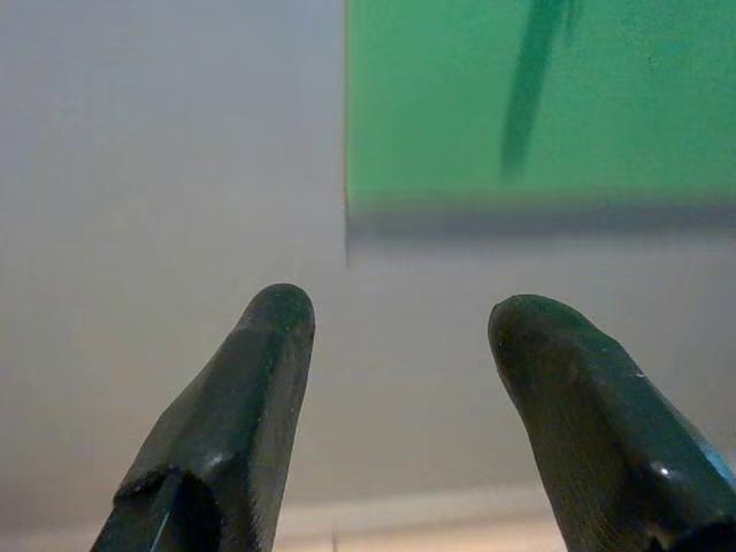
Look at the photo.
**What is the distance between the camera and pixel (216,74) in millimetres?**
It's 271 mm away.

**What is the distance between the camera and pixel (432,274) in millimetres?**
It's 397 mm away.

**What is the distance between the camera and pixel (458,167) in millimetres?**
It's 316 mm away.

